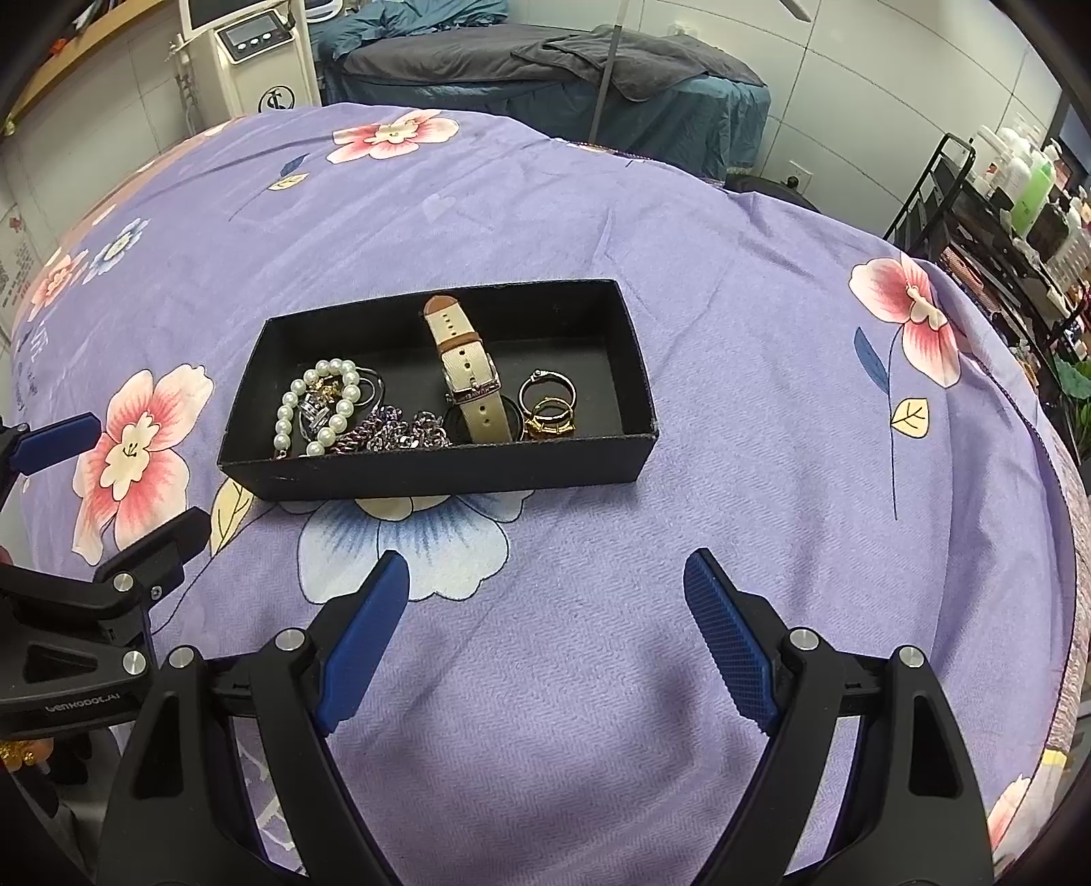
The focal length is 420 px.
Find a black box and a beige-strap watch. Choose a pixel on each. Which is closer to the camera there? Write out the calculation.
Black box: pixel (573, 327), depth ≈ 22.5 cm
Beige-strap watch: pixel (471, 376), depth ≈ 15.4 cm
Compare the depths: 15.4 < 22.5
Answer: beige-strap watch
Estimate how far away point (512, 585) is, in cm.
16.7
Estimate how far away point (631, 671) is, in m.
0.144
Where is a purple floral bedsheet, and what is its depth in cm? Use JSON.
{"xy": [858, 447], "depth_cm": 19.1}
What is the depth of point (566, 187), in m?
0.326
